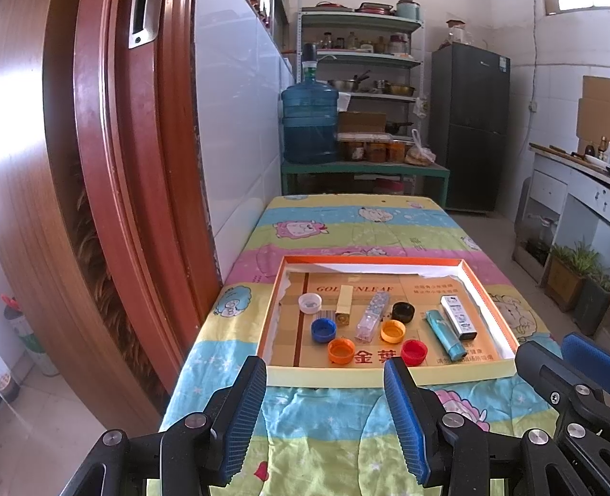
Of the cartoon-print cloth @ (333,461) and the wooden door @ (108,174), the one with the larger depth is the wooden door.
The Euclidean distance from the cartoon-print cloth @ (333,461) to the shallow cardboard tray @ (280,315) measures 209 mm.
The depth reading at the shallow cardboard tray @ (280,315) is 384 mm.
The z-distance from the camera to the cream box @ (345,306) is 367 mm.
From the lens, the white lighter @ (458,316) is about 346 mm away.
